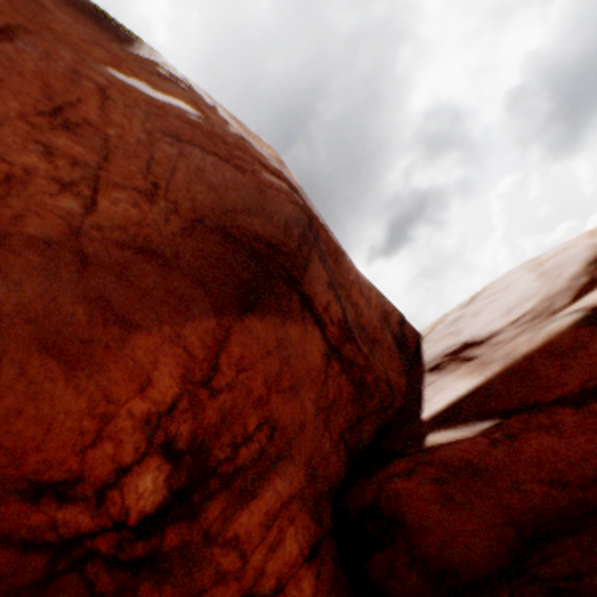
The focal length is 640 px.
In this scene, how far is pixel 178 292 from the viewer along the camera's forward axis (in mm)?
7012

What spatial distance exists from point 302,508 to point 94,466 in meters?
2.69

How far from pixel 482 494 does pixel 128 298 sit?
468cm

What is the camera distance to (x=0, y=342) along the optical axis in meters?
5.49

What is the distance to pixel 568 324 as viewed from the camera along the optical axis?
8984 mm

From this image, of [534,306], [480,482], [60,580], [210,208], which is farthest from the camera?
[534,306]

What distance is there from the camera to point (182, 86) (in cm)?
1048

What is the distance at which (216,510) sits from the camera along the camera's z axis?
6.28 metres

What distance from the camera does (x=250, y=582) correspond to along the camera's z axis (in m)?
6.44

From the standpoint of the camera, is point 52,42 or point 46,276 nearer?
point 46,276

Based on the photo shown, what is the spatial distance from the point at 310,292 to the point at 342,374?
1.27 m

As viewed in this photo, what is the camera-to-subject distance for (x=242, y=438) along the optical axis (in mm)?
6611

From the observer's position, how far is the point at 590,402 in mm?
8005

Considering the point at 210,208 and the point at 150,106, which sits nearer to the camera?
the point at 210,208

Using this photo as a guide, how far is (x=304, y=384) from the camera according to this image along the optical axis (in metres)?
7.93

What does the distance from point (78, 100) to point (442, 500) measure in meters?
6.51

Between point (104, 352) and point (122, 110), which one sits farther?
point (122, 110)

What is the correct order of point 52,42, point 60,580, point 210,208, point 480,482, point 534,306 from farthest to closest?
point 534,306
point 52,42
point 210,208
point 480,482
point 60,580

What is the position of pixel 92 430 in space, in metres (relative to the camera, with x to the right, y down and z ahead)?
(-1.92, 1.23, 5.70)

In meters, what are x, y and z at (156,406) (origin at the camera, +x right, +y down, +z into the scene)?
(-1.40, 1.07, 6.12)

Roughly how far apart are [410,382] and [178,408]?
519 cm

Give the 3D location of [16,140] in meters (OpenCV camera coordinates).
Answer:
(-3.07, -1.65, 7.23)

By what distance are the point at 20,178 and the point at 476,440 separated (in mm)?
5990
